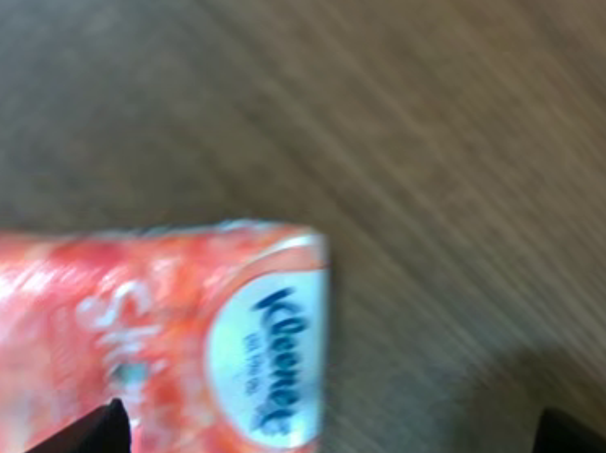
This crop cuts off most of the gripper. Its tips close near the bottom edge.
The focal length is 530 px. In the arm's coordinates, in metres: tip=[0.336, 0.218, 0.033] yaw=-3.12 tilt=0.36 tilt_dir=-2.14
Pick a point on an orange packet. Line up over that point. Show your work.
Orange packet: at (168, 320)
Spot straight below the gripper: (304, 369)
Error right in the image: about -0.031 m
Error up in the image: about 0.014 m
Image right, in the arm's axes = (cos(yaw), sin(yaw)) = (cos(-3.12), sin(-3.12)) = (-1.000, -0.022)
Image up, in the arm's axes = (-sin(yaw), cos(yaw)) = (0.022, -1.000)
Move = error right * image right + error up * image up = -0.031 * (-1.000, -0.022) + 0.014 * (0.022, -1.000) = (0.031, -0.013) m
New position = tip + move = (0.336, 0.218) + (0.031, -0.013) = (0.367, 0.205) m
Distance to move = sqrt(0.031^2 + (-0.013)^2) = 0.034 m
Lined up to begin with (within 0.02 m)? 0.034 >= 0.02, so no
